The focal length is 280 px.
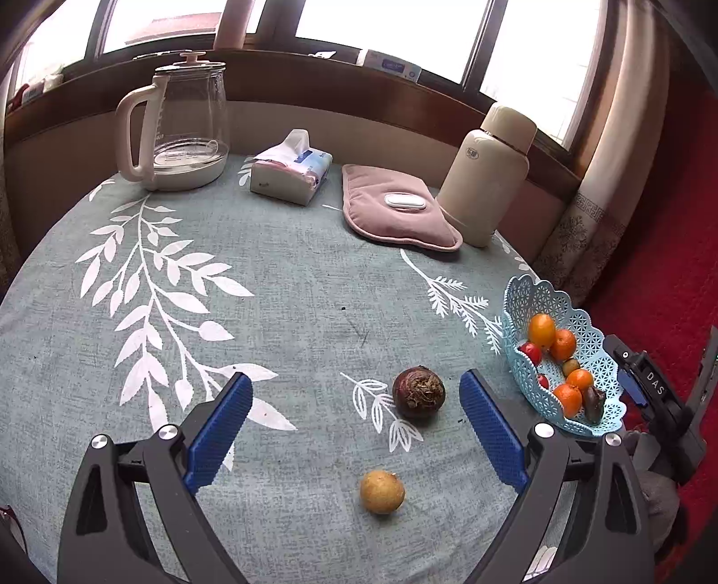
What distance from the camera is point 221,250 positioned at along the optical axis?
257 millimetres

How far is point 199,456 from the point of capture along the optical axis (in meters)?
0.060

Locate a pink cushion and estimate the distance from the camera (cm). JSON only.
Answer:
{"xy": [395, 210], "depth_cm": 37.4}

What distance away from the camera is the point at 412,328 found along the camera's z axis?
0.259 m

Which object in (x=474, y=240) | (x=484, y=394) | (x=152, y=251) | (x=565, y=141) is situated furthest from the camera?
(x=565, y=141)

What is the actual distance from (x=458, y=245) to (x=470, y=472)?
0.293 metres

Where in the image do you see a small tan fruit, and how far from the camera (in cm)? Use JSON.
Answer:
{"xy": [381, 491], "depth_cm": 12.5}

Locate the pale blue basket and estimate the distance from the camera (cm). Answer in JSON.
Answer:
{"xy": [579, 324], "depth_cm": 29.4}

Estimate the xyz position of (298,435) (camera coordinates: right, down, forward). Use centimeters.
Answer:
(-3.9, 9.3, 15.9)

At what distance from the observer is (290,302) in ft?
0.780

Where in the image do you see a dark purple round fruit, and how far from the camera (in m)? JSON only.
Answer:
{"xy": [418, 392], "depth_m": 0.187}

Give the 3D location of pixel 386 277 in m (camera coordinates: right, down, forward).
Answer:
(0.030, -0.016, 0.302)

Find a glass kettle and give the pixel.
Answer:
(178, 125)

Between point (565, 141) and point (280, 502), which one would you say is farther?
point (565, 141)

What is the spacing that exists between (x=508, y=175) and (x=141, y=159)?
54.9 cm

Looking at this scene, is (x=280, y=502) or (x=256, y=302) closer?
(x=280, y=502)

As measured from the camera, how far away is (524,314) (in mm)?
305

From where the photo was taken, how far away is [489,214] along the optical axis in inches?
16.26

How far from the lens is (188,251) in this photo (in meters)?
0.242

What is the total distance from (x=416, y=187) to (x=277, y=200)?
0.220m

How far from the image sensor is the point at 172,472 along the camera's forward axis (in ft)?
0.156

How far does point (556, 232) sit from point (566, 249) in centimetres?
8.5

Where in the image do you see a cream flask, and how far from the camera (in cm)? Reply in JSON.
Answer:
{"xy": [486, 175], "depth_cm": 37.3}
